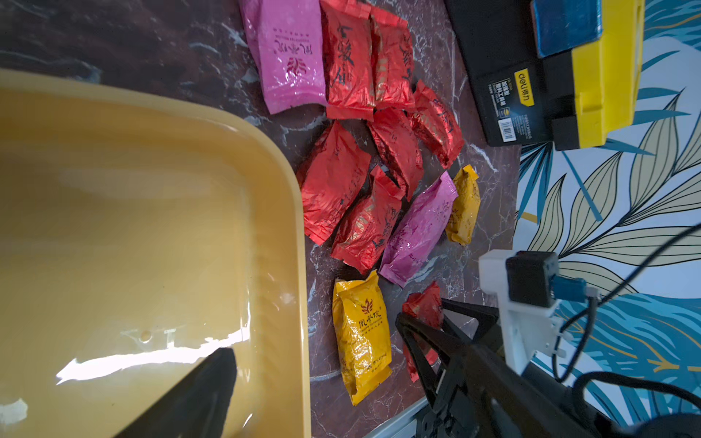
If I wanted my jaws lined up with the red sachet at 332,174, how far would I slide sideways (millimetres)? Roughly is fine.
It's 15 millimeters to the left.
The gripper must shift which way to line up with the pink sachet at 414,238, left or right?
Right for the pink sachet at 414,238.
How far does the TCP still need to travel forward to reach the level of the red sachet at 332,174 (millimetres)? Roughly is fine.
That'd be 146 millimeters.
From the tips of the fingers, how far forward along the approach axis is the pink sachet at 414,238 (millimetres)? Roughly is fine.
Roughly 185 millimeters.
In the wrist camera image, does the gripper need to move up or down to point straight at the red sachet at 332,174?
Direction: up.
